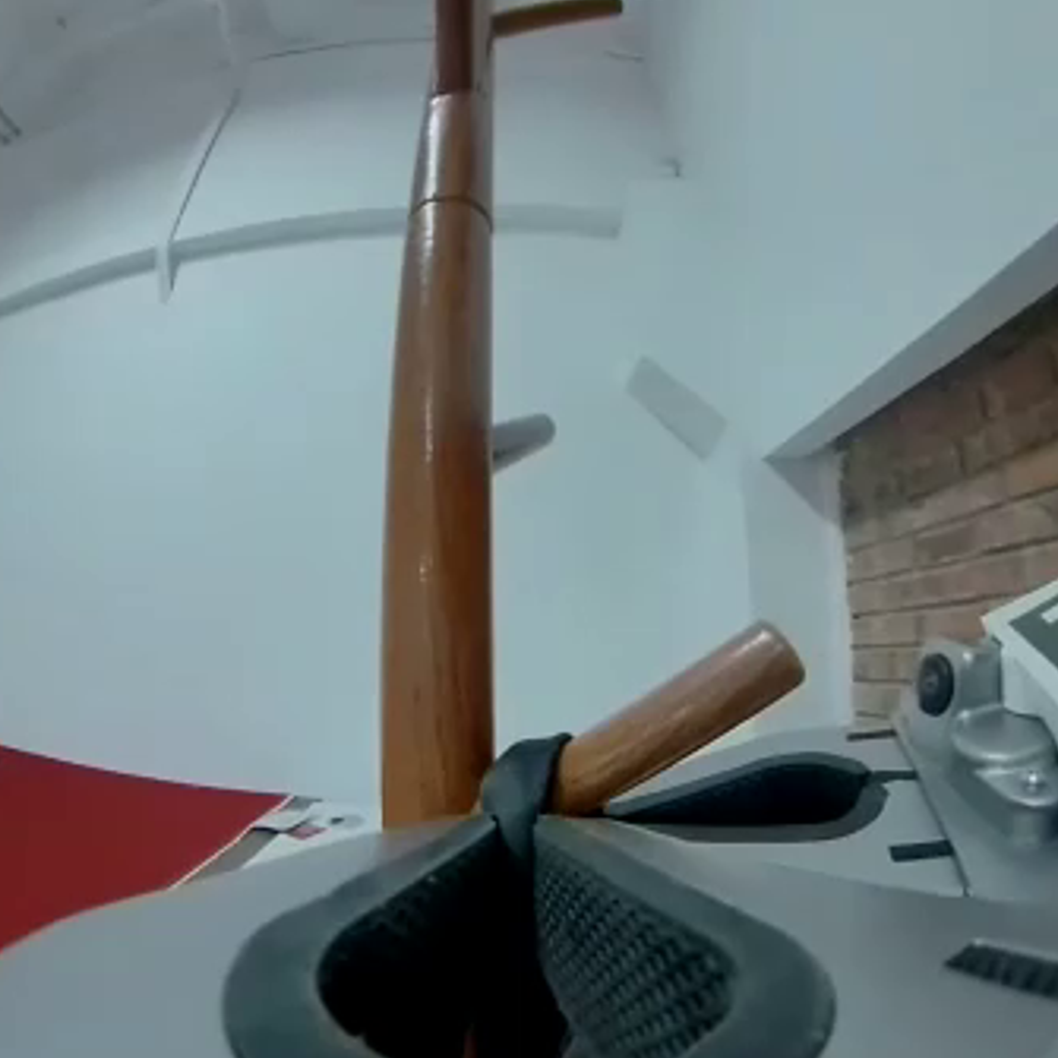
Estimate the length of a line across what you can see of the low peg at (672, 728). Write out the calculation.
Actual size ≈ 1.6 cm
Edges: (650, 692), (690, 757)
Size in pixels = √((690 - 650)² + (757 - 692)²) = 76 px
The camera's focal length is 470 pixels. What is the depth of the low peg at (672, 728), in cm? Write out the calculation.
Depth = focal length · actual size / size in pixels = 470 · 1.6 / 76 = 9.9 cm
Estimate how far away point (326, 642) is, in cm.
85.1
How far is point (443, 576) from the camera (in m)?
0.12
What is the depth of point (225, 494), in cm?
87.0
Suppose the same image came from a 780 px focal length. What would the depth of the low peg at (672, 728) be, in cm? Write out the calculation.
Depth = focal length · actual size / size in pixels = 780 · 1.6 / 76 = 16.4 cm
